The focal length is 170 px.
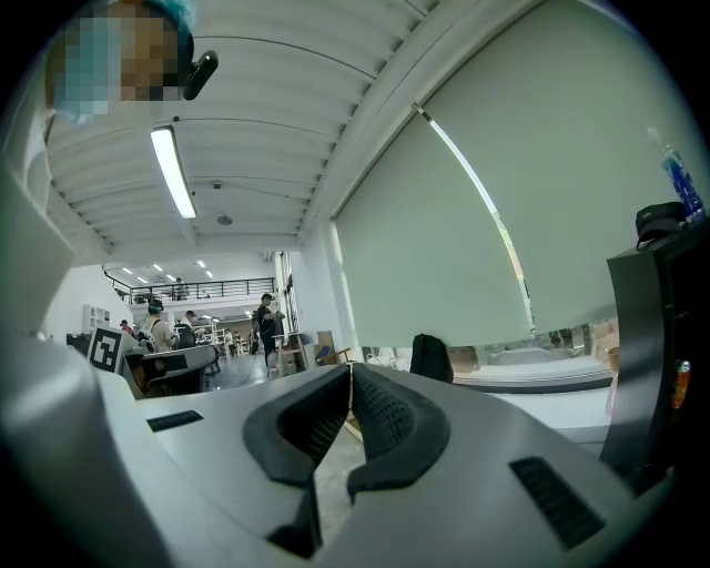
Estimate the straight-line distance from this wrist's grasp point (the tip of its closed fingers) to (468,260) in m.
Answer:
1.082

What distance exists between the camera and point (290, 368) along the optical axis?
2.725 meters

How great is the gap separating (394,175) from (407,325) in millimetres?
1314

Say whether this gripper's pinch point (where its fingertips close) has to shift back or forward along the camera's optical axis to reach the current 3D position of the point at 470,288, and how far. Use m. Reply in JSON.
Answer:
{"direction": "forward", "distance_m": 0.795}

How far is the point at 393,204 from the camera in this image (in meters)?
1.384

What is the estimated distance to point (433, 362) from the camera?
1026mm

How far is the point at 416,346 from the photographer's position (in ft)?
3.837

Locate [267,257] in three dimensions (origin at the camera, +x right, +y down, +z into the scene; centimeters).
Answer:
(-227.4, -62.2, 416.2)

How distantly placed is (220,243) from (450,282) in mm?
3289

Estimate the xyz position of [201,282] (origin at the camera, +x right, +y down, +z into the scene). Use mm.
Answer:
(-3722, 25, 3280)

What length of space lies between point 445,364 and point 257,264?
4.447m

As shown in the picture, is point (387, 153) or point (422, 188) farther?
point (387, 153)

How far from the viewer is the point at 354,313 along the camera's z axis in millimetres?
2033

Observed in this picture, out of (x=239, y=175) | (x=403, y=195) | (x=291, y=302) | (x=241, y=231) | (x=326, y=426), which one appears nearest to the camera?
(x=326, y=426)

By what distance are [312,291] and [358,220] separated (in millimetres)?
1446

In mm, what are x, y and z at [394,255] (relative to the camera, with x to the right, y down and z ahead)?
(356, -223, 1428)

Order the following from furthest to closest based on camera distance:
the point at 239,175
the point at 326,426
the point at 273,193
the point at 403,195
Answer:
the point at 273,193 → the point at 239,175 → the point at 403,195 → the point at 326,426

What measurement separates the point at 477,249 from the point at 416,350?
2.668 ft

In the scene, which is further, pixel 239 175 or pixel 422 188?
pixel 239 175

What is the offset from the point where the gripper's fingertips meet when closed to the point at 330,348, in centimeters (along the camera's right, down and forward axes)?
(-29.5, 81.7, 195.4)

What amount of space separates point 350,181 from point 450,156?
1.191 m

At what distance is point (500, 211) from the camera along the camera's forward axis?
27.61 inches

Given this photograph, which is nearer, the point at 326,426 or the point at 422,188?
the point at 326,426

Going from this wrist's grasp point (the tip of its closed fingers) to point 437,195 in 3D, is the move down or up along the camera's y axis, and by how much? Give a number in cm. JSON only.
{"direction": "up", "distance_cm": 64.9}

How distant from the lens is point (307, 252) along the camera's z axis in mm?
2832

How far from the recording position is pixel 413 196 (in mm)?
1196

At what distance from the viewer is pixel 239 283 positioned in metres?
3.712
